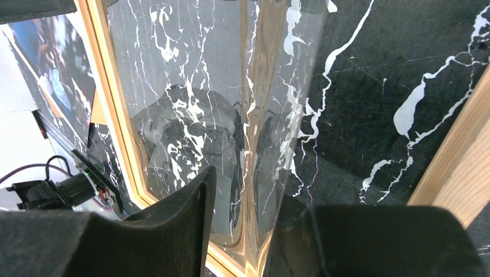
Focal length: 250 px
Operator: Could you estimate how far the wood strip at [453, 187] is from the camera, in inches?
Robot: 4.1 inches
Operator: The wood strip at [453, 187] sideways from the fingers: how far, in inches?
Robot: 3.7 inches to the right
